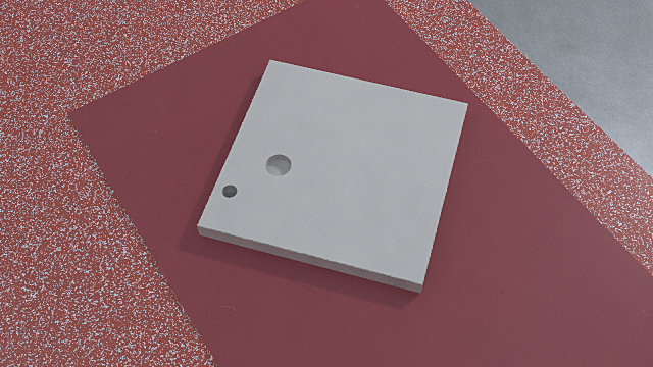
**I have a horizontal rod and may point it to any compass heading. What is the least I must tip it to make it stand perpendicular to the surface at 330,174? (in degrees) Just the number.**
90

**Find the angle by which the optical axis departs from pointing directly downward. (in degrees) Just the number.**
32

